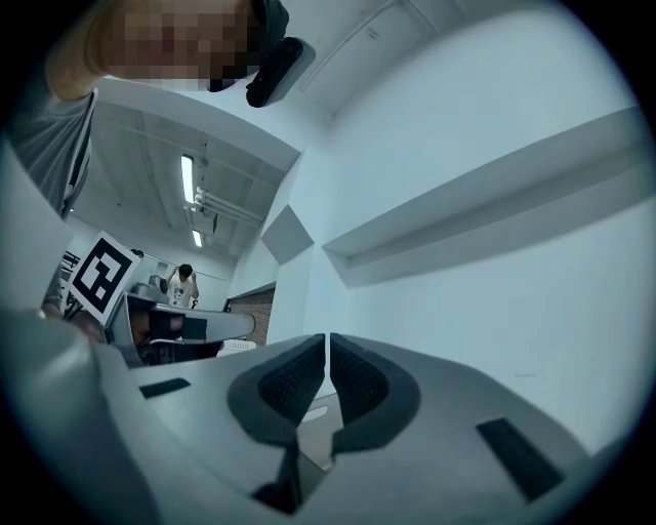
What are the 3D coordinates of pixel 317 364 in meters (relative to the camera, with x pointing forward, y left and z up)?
(0.093, 0.007, -0.071)

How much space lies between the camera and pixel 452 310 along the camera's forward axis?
0.320 m

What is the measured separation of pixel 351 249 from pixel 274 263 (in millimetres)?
829

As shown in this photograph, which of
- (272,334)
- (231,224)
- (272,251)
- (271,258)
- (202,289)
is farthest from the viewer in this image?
(202,289)

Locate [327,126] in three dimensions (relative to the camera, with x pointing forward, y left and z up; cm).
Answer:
(117.5, 0.0, 122.8)

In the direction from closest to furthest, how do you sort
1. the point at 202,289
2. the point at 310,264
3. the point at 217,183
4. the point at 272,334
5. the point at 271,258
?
the point at 310,264, the point at 272,334, the point at 271,258, the point at 217,183, the point at 202,289

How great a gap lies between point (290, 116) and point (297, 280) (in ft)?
3.891

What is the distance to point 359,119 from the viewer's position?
2.544 ft

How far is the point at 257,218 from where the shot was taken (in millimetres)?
2675

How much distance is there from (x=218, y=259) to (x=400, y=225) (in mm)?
5905

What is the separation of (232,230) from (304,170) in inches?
145.40

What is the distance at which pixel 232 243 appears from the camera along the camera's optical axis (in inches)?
164.06

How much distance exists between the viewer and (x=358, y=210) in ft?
1.643

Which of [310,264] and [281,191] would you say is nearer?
[310,264]

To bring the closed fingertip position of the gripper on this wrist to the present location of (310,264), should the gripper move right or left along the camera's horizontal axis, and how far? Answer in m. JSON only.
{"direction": "left", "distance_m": 0.061}

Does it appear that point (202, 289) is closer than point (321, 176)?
No

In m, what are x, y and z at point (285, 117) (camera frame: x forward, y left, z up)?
(0.854, 0.299, 1.012)

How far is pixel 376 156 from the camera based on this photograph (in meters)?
0.513

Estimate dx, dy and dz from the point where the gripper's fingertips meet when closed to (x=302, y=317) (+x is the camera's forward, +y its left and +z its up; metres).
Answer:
(0.409, 0.078, -0.148)

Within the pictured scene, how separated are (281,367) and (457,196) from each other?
474mm

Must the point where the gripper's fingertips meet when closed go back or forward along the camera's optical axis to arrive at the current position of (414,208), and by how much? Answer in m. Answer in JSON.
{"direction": "forward", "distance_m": 0.269}

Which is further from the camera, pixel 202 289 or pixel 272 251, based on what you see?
pixel 202 289

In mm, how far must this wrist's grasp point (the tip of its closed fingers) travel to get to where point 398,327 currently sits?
415

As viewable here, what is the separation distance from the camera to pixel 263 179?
2217 millimetres

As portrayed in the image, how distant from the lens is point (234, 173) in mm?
2182

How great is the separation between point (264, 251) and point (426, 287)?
164.1cm

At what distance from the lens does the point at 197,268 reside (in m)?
4.279
